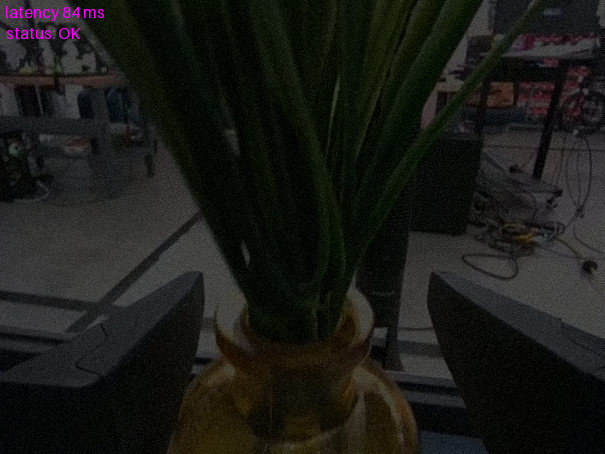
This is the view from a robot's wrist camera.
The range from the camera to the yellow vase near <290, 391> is 3.6 inches.
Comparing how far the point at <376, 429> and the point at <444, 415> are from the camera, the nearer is the point at <376, 429>.
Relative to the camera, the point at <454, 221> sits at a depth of 94.1 inches.
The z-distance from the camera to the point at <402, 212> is 42.7 inches.
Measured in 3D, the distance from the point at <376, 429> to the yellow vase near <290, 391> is 1.2 inches.
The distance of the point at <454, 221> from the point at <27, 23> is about 134.3 inches.
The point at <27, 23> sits 119.0 inches from the camera.
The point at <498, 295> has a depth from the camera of 3.6 inches.
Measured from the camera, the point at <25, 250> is 81.9 inches away.
